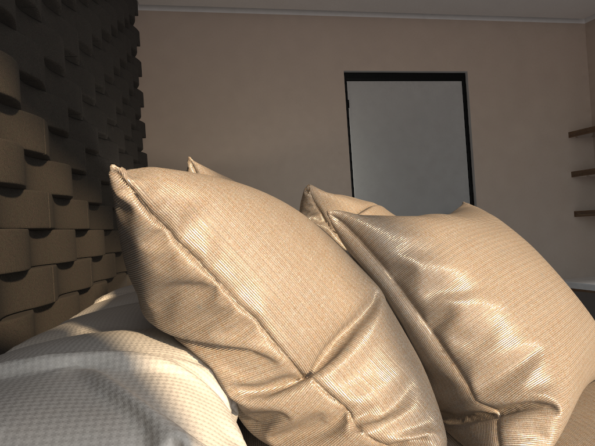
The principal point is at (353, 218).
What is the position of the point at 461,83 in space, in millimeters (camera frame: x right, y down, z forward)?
(855, -1072, 4068)

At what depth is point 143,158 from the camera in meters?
3.24

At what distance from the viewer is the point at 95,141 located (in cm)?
193

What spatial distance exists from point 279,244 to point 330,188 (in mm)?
3077

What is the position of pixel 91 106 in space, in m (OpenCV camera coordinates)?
(-1.04, -0.44, 2.03)

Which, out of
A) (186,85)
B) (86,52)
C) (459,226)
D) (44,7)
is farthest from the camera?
(186,85)

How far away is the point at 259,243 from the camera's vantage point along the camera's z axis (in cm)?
66

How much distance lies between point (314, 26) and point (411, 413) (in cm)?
351

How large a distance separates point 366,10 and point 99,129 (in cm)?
231

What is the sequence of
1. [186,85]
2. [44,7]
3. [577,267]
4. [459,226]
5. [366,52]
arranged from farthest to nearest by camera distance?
[577,267] > [366,52] > [186,85] > [44,7] > [459,226]

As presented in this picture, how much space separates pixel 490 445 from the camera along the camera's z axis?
0.69 meters

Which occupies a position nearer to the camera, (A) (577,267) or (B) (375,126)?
(B) (375,126)

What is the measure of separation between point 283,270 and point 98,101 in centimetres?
191

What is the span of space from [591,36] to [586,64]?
22 centimetres

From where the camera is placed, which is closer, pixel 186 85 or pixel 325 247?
pixel 325 247

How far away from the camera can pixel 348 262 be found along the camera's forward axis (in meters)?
0.78

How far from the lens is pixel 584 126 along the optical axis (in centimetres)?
425

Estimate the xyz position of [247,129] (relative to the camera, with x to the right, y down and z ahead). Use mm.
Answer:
(-751, -630, 3626)

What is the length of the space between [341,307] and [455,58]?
366 cm

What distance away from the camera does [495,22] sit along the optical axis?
4.09m

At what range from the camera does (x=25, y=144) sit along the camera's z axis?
1.28m

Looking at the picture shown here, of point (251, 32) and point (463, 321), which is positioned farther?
point (251, 32)

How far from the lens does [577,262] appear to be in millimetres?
4208
